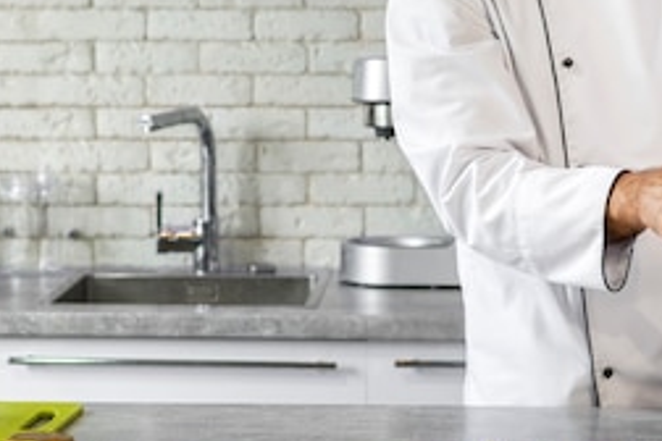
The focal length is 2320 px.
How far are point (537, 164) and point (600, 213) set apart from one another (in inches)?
10.9

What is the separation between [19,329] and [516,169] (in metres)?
1.72

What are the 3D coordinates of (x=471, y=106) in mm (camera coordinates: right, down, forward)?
(219, -178, 3598)

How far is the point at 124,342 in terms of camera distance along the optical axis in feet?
15.9

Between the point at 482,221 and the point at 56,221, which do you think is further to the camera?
the point at 56,221

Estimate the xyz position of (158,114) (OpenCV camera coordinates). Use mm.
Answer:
(-391, -242, 5256)

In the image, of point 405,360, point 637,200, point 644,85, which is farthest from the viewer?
point 405,360

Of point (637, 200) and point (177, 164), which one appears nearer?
point (637, 200)

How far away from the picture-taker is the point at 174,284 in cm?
544

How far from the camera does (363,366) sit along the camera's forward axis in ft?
15.8

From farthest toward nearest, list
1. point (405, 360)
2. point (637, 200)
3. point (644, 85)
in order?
point (405, 360), point (644, 85), point (637, 200)

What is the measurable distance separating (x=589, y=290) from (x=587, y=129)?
0.27 meters

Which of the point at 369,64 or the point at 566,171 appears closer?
the point at 566,171

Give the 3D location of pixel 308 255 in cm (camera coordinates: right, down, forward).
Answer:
(-5, 9, 562)

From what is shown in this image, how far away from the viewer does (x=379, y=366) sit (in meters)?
4.83

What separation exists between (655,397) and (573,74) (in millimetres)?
541

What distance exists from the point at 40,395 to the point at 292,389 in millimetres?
529

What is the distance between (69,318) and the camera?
15.8ft

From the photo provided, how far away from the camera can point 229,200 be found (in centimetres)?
561

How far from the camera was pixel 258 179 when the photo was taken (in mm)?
5601

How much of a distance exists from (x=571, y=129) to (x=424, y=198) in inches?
73.2

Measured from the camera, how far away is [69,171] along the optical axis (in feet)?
18.5

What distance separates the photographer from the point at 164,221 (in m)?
5.65
